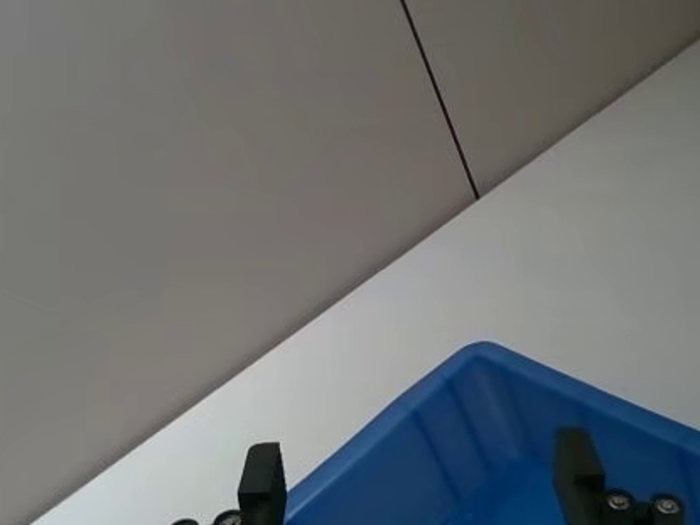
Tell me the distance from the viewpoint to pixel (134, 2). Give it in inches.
17.9
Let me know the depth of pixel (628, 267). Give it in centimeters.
44.8
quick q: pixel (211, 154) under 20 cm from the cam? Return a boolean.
false
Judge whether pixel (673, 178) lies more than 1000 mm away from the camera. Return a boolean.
false
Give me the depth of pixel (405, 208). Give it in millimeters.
599
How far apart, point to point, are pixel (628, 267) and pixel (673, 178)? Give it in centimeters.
12.2
